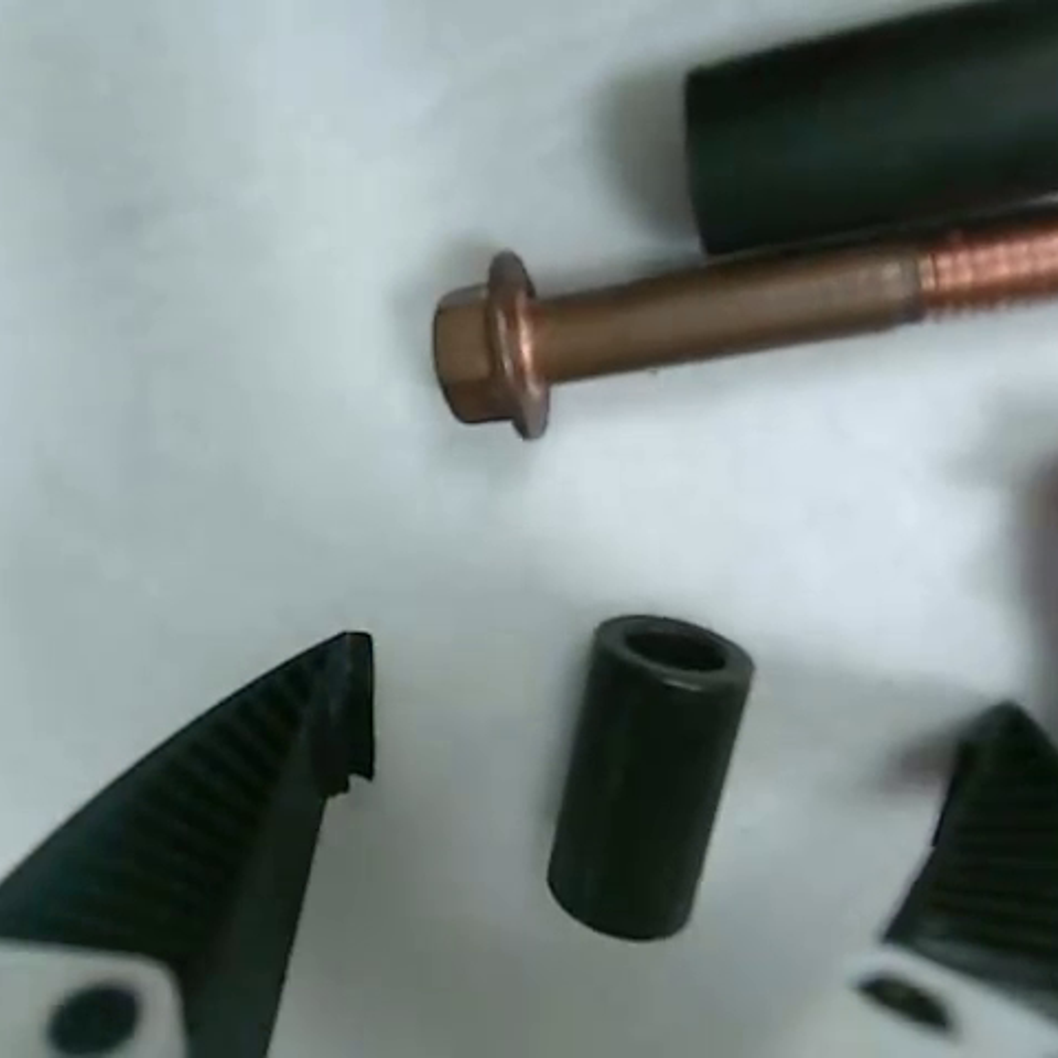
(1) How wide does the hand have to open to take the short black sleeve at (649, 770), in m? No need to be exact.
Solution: 0.02 meters
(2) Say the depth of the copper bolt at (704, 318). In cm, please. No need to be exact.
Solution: 10 centimeters
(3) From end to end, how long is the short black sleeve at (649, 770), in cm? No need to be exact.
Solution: 4 centimeters
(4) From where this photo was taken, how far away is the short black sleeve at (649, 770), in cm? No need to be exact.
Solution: 11 centimeters
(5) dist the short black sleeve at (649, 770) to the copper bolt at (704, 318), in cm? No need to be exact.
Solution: 5 centimeters
